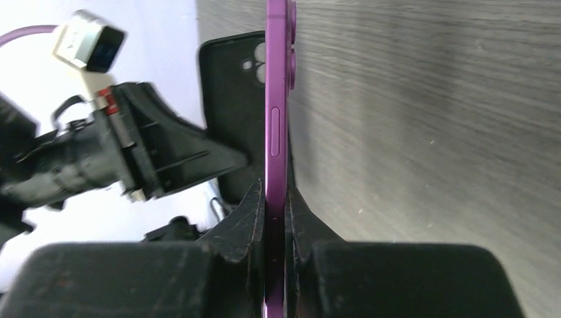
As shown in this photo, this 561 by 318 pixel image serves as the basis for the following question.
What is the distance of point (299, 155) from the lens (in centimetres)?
30.1

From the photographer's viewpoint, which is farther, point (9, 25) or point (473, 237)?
point (9, 25)

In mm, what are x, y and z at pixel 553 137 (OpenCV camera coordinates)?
(105, -8, 115)

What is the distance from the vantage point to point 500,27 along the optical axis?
12.3 centimetres

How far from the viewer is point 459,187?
0.506 ft

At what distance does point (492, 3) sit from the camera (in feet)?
0.406

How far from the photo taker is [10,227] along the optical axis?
10.28 inches

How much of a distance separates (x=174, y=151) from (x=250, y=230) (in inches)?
7.64

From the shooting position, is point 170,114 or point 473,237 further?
point 170,114

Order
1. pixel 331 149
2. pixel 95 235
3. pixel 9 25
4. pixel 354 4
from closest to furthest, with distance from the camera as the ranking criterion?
1. pixel 354 4
2. pixel 331 149
3. pixel 9 25
4. pixel 95 235

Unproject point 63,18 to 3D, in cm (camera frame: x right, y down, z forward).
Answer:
(-37.3, -24.1, 51.8)

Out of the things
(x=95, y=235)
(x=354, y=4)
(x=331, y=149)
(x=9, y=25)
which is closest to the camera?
(x=354, y=4)

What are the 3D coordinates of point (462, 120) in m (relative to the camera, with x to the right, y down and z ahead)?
(0.088, -0.019, 0.145)

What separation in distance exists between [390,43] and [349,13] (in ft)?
0.138

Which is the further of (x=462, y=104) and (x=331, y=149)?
(x=331, y=149)

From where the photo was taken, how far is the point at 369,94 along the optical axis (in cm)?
19.8

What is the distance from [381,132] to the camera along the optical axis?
0.642ft

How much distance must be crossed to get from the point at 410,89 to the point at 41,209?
75.9 cm

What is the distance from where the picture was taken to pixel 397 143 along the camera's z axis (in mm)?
185

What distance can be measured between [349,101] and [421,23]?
2.89 inches

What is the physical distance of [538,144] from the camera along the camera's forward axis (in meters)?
0.120
